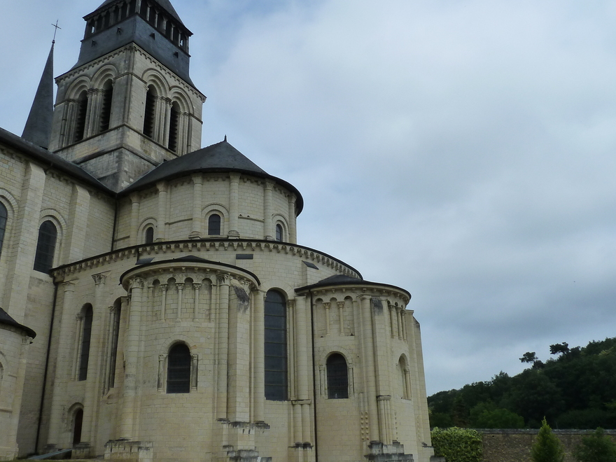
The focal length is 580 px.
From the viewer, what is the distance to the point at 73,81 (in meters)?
37.6

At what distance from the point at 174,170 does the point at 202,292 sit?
35.9ft

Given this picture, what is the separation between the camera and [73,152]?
35111 millimetres

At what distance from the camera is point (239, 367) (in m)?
19.1

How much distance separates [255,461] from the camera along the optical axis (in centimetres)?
1793

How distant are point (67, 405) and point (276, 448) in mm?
8231

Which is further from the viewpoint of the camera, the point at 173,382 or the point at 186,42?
the point at 186,42

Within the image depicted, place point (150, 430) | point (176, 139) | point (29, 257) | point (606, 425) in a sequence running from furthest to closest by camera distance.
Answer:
point (606, 425) → point (176, 139) → point (29, 257) → point (150, 430)

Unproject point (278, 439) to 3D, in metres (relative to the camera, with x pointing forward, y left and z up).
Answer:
(20.23, 1.04, -7.31)

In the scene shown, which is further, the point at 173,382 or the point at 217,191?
the point at 217,191

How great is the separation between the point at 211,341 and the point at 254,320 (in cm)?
237

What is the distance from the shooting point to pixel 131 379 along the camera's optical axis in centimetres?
1879

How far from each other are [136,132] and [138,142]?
0.58 metres

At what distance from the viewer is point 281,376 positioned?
21.4m

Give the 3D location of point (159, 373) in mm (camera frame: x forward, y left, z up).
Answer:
(18777, 4823, -4625)

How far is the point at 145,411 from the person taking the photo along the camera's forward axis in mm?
18444

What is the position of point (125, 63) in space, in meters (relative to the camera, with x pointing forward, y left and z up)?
(35.52, 11.12, 10.22)

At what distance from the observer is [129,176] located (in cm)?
3109

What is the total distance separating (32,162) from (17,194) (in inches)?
63.5

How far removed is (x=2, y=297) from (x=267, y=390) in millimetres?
10926

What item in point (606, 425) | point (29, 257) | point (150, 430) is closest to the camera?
point (150, 430)

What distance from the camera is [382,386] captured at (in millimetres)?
20513

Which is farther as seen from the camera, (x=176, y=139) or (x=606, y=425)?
(x=606, y=425)
